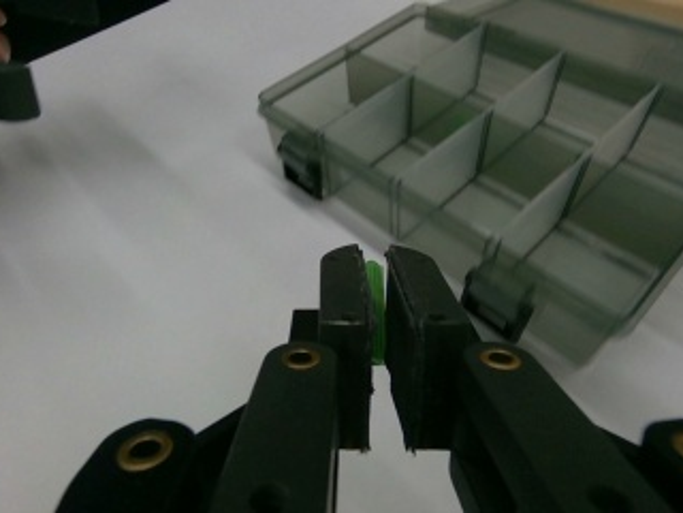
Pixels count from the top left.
[INFO] lens-to-point at (466, 118) distance: 227 mm.
[INFO] distance from camera to the point at (592, 101): 248 mm.
[INFO] which nearer the point at (506, 122) vs the point at (148, 236): The point at (506, 122).
[INFO] less depth (the point at (615, 313) vs the point at (3, 176)): The point at (615, 313).
[INFO] the point at (146, 135) depth from viewpoint: 302 mm.
[INFO] real distance the point at (615, 313) to the point at (3, 176): 341 mm.
